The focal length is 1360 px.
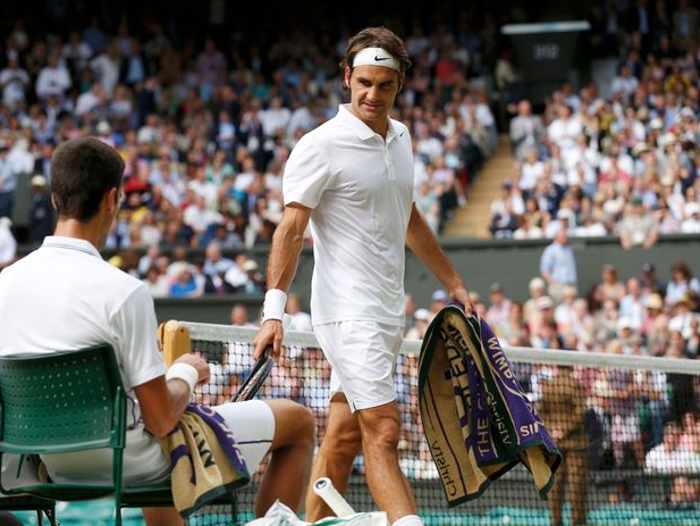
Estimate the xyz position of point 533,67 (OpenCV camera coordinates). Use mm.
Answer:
(3542, -3761, 26216)

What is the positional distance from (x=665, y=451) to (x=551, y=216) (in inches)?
373

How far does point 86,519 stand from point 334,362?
6836 millimetres

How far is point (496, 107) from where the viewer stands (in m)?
25.7

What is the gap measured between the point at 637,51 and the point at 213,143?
25.0 feet

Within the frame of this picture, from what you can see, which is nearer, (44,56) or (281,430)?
(281,430)

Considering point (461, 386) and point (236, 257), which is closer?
point (461, 386)

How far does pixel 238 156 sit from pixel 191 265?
4.06 meters

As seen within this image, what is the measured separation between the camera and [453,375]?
19.7ft

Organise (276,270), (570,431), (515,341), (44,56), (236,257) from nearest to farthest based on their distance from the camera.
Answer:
(276,270)
(570,431)
(515,341)
(236,257)
(44,56)

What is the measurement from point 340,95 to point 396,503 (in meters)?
20.6

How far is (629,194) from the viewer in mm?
18249

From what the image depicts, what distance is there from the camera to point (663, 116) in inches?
814

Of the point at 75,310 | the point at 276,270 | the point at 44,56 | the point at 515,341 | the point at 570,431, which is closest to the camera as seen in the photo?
the point at 75,310

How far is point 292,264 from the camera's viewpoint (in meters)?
5.64

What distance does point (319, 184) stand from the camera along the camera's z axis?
5.65m

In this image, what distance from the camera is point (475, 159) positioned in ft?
75.9

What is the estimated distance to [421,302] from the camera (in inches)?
719

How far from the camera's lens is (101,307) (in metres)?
4.49

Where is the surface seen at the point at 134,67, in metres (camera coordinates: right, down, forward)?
(-4.29, -3.88, 26.98)

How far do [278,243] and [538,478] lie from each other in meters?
1.49

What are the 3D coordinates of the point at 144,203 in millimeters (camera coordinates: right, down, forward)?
(-3202, -920, 21163)
